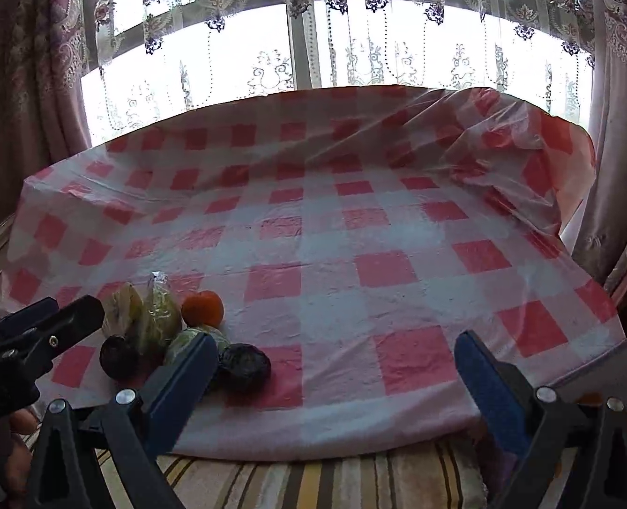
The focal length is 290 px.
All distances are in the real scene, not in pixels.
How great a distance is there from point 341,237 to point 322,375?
185 mm

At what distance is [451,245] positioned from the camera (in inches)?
11.90

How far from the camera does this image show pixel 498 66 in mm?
560

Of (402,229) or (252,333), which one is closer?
(252,333)

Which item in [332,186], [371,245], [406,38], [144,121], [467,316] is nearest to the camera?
[467,316]

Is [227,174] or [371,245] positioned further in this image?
[227,174]

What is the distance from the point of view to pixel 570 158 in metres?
0.258

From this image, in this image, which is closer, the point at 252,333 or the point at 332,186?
the point at 252,333

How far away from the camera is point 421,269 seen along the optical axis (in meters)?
0.276

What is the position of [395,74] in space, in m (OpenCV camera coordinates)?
(0.196, -0.453, 0.601)

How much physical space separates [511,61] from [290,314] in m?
0.897

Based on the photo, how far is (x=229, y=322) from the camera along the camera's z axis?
249mm

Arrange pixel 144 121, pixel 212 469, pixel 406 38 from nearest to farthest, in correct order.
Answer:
pixel 212 469, pixel 406 38, pixel 144 121

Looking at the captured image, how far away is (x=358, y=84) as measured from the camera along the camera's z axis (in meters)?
0.629

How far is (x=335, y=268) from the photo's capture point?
0.295 meters

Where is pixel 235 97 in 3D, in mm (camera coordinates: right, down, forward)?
(-214, -418, 671)

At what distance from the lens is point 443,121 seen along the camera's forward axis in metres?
0.463

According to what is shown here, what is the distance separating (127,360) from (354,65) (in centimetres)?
73.3

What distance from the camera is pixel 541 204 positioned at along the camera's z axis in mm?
276

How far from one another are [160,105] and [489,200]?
0.799 metres

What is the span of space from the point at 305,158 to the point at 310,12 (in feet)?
1.276

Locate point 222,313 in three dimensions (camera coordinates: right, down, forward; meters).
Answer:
(-0.080, 0.051, 0.242)

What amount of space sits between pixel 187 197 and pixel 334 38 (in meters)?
0.506
